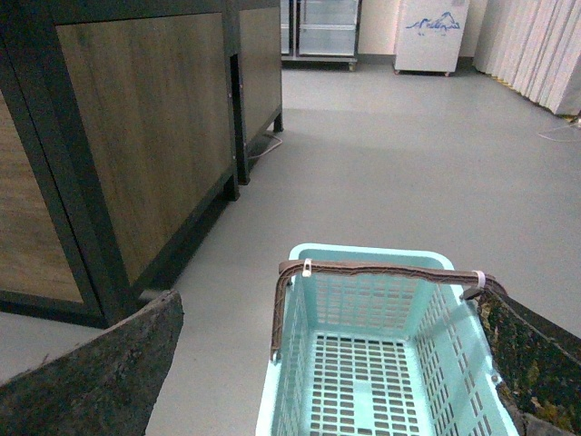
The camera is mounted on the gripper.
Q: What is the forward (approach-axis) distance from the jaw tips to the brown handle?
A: 28.9 centimetres
